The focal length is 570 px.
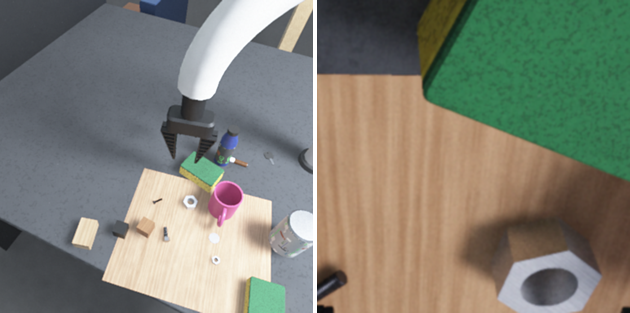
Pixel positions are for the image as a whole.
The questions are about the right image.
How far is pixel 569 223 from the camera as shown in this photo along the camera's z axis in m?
0.211

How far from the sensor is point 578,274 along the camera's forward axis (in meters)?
0.202

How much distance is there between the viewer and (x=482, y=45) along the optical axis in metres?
0.121

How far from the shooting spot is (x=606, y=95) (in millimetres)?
133

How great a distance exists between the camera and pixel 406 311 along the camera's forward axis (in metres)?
0.232

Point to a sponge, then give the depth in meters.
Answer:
(628, 21), 0.122 meters

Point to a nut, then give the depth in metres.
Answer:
[547, 284], 0.218 metres

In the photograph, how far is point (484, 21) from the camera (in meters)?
0.118

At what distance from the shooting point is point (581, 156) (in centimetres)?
14.3

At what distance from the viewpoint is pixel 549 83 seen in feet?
0.425

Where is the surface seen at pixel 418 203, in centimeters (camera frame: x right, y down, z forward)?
(-1.9, 1.6, 19.8)
